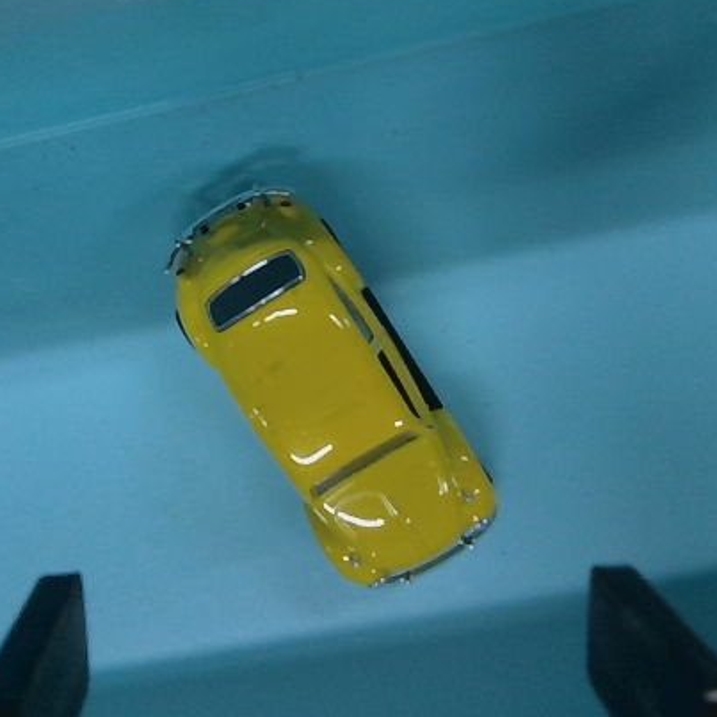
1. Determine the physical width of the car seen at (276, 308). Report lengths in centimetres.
My estimate is 4.5 centimetres.
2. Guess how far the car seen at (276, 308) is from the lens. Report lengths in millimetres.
Somewhere near 201 millimetres.
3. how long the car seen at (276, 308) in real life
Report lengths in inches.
Somewhere around 4.3 inches.
